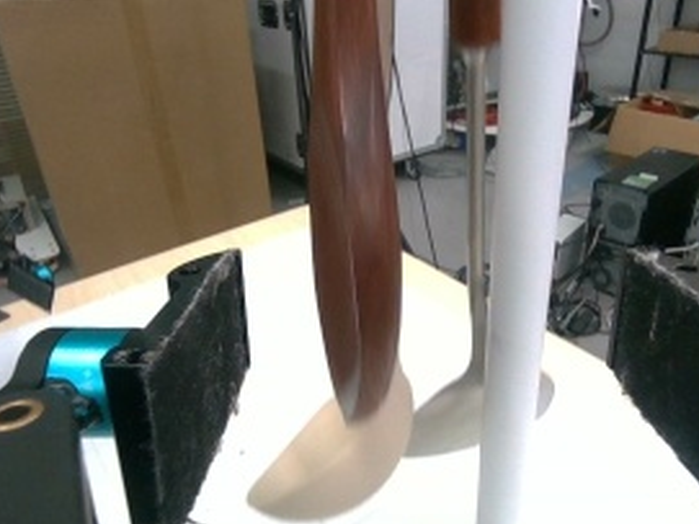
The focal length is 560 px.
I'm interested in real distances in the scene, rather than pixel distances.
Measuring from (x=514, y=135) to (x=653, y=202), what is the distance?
1602 millimetres

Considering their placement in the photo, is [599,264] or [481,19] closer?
[481,19]

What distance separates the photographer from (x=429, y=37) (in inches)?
96.09

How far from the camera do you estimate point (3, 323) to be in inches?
24.34

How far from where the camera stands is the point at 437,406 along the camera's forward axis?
25.4 centimetres

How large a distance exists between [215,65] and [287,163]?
680 mm

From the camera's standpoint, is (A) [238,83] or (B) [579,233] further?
(A) [238,83]

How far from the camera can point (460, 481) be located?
15.36 inches

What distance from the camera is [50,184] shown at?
1.819m

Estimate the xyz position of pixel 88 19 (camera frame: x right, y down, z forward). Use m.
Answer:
(-0.767, -0.716, 1.681)

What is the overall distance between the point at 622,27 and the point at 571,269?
1.917 m

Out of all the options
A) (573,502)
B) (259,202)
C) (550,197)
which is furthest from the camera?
(259,202)

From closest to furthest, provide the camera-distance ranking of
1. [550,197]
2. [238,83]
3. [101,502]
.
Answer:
1. [550,197]
2. [101,502]
3. [238,83]

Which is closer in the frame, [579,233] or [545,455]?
[545,455]

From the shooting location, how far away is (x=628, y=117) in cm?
248.2

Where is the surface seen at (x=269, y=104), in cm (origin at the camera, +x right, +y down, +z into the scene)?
(-34.7, -69.0, 247.8)

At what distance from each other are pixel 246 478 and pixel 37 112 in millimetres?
1678

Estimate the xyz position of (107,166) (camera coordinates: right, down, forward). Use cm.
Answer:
(-79.7, -31.5, 187.8)

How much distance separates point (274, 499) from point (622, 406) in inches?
13.21

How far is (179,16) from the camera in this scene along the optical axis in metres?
1.811

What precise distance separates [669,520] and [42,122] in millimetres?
1885

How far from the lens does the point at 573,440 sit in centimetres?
41.4

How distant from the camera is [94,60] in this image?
1731 mm
